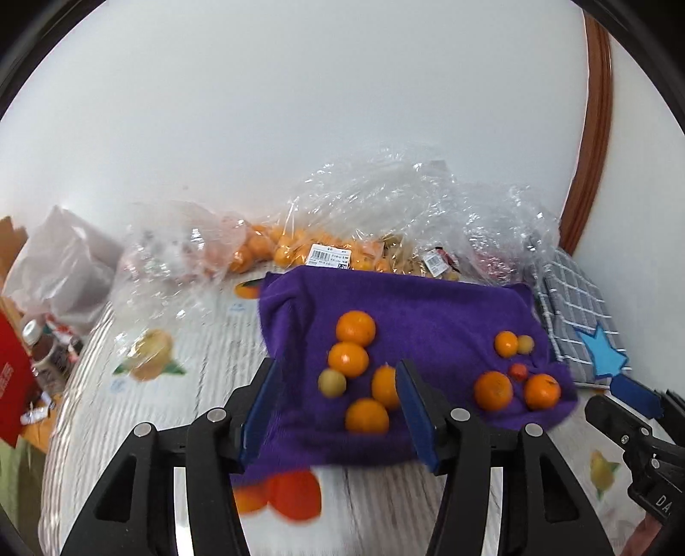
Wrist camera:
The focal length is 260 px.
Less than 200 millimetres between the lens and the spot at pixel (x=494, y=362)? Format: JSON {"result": false}
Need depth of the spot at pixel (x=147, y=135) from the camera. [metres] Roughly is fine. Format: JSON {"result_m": 0.29}
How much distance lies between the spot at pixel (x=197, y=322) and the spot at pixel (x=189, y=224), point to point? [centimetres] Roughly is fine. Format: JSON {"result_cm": 12}
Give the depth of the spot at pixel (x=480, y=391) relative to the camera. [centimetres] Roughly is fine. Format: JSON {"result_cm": 22}
